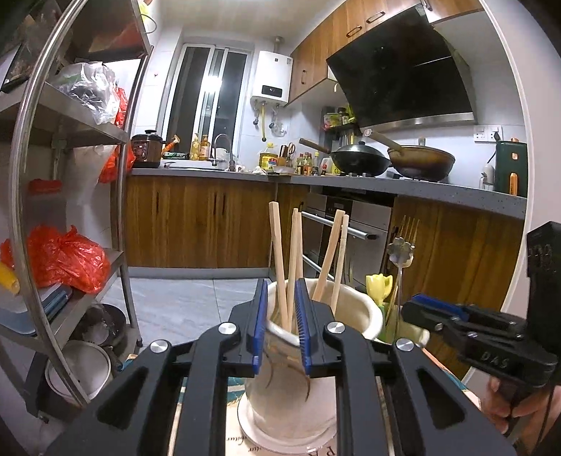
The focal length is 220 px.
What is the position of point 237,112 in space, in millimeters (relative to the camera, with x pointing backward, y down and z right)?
(-1992, -1156, -426)

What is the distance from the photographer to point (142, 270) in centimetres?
137.0

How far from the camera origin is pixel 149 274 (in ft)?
4.576

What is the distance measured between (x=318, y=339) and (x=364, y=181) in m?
0.716

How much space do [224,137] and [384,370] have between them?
2.095 meters

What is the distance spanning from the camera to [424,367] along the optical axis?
0.170 feet

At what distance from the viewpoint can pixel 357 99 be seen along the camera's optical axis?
125.6cm

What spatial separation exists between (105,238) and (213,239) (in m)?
0.785

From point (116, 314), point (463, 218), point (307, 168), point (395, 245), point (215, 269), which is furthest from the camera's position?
point (307, 168)

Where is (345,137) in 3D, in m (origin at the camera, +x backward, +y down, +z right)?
(-1.631, -0.732, 0.520)

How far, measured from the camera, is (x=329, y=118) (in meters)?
1.675

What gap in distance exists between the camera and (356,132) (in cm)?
151.1

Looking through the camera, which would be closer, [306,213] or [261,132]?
[306,213]

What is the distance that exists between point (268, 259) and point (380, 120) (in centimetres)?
129.6

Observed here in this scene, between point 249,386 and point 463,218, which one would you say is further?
point 463,218

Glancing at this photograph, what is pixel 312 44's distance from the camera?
1398 millimetres

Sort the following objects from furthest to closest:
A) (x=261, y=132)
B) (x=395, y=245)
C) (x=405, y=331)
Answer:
(x=261, y=132), (x=395, y=245), (x=405, y=331)

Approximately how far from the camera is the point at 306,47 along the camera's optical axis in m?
1.495

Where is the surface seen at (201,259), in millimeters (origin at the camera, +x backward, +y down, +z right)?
(-1515, 226, -562)

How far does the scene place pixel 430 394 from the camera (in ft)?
0.146

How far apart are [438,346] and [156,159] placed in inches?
73.11

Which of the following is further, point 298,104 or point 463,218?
point 298,104

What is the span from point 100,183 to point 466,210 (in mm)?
1687
